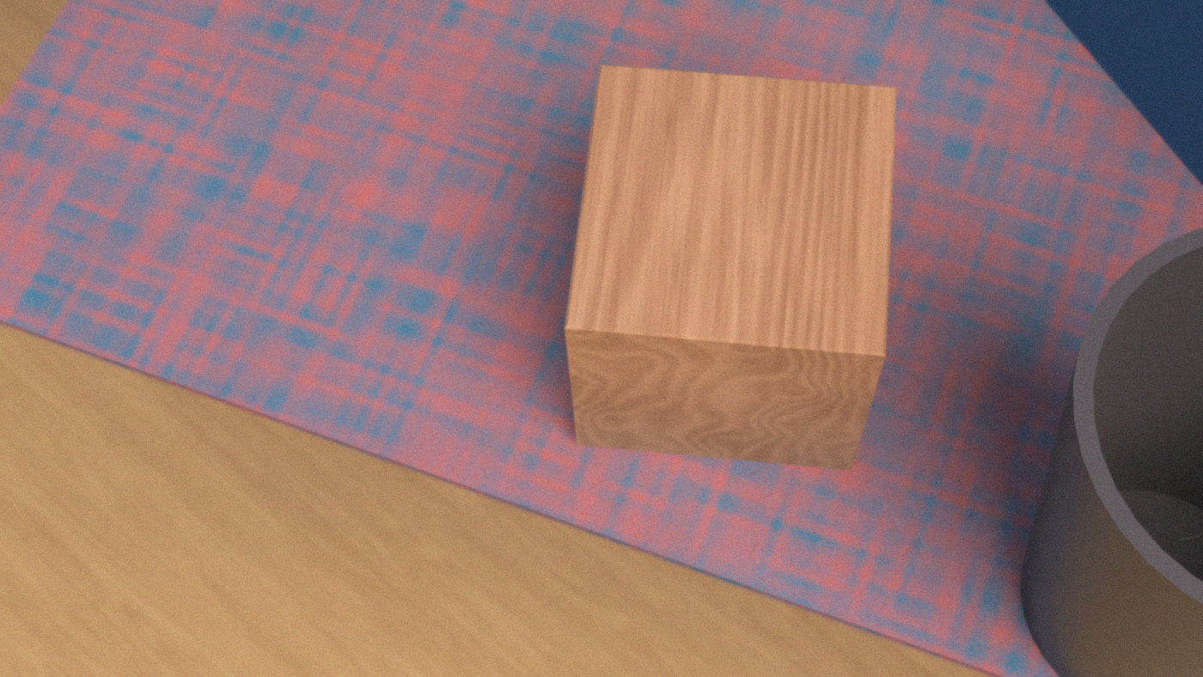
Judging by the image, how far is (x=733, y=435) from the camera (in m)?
0.33

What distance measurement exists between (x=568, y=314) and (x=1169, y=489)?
0.427 ft

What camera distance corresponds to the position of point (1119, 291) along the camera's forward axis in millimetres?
257

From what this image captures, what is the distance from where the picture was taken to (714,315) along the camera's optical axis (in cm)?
29.6

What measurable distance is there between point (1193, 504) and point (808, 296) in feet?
0.32

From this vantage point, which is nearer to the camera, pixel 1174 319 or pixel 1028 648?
pixel 1174 319

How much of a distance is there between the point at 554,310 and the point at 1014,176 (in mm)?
108

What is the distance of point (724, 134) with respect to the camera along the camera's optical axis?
31.3cm

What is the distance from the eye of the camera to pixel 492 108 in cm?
38.5

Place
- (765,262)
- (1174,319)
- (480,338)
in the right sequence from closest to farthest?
(1174,319), (765,262), (480,338)

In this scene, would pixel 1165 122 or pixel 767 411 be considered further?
pixel 1165 122

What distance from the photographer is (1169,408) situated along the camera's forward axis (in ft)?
1.01

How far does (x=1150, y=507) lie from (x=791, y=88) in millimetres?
112

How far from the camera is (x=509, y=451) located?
1.140 ft

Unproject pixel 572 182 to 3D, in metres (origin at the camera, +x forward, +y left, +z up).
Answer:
(0.375, 0.007, 0.035)

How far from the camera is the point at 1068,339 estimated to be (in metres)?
0.35

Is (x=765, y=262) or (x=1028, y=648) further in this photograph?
(x=1028, y=648)

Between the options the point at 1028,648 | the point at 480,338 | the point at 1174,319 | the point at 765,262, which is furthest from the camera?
the point at 480,338

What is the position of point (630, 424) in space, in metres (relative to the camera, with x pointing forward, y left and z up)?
(0.334, -0.006, -0.017)

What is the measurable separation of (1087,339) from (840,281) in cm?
5.6

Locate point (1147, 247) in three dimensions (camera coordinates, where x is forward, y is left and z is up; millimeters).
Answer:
(364, -120, 20)

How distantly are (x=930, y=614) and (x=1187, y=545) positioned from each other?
53 millimetres

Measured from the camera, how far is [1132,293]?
0.846ft
